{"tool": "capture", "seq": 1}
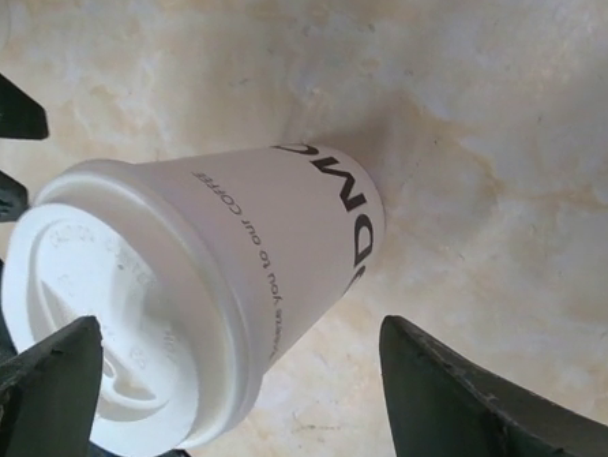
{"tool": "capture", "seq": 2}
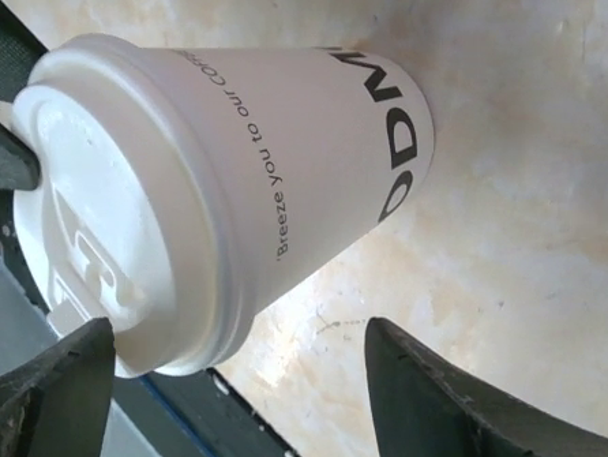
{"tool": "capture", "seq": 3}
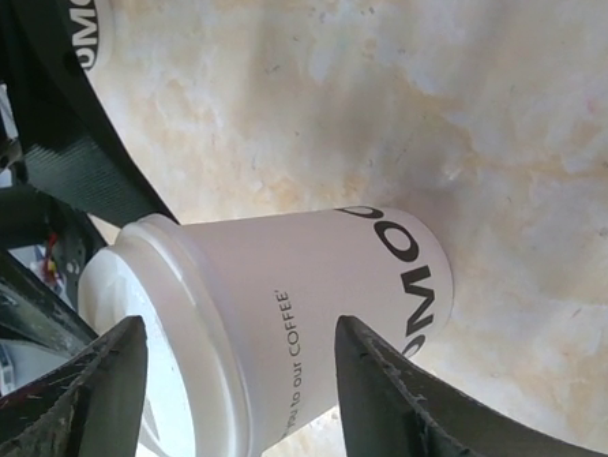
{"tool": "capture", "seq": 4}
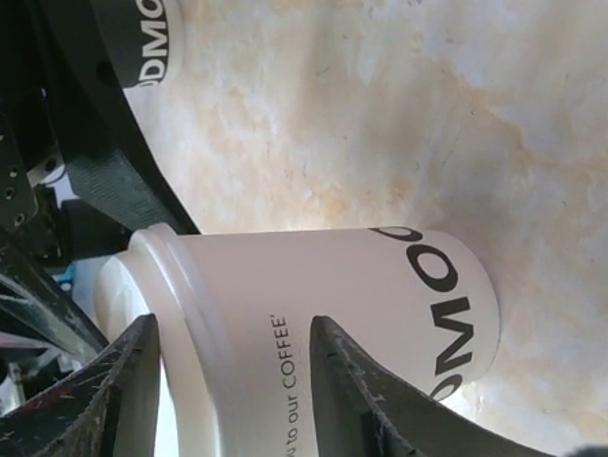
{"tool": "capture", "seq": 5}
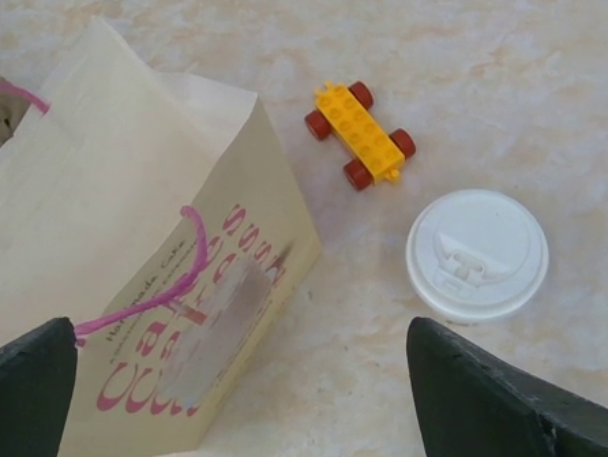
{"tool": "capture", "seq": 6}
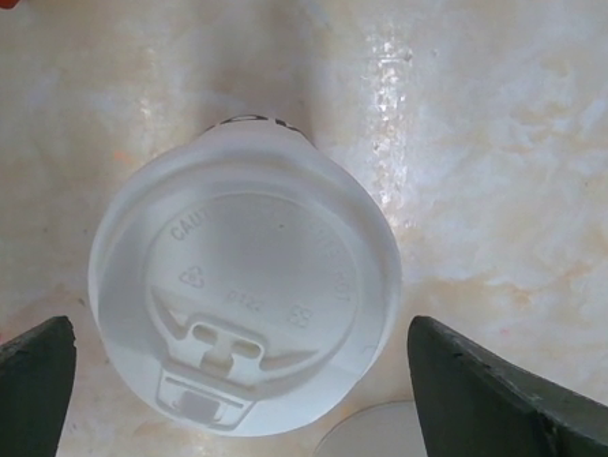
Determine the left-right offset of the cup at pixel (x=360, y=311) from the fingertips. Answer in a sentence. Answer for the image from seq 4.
Compared with the fingertips, the cup at pixel (x=360, y=311) sits off to the side by 1.3 in right.

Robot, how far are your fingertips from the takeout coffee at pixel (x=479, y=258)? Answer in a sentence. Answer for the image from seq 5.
The distance separating the takeout coffee at pixel (x=479, y=258) from the fingertips is 10.8 in.

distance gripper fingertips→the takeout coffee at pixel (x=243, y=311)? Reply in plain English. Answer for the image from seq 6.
Distance from the fingertips to the takeout coffee at pixel (x=243, y=311): 0.5 in.

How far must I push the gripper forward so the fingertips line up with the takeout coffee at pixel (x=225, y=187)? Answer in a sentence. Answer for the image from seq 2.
Looking down the gripper's axis, the fingertips are behind the takeout coffee at pixel (x=225, y=187) by 0.5 in.

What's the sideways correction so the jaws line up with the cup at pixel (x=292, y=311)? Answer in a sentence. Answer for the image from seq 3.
The side-to-side move that centers the gripper on the cup at pixel (x=292, y=311) is 0.6 in right.

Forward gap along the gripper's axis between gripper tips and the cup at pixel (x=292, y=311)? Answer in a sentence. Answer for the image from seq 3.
Counting only the direction the gripper points, the cup at pixel (x=292, y=311) is ahead of the jaw tips by 0.6 in.

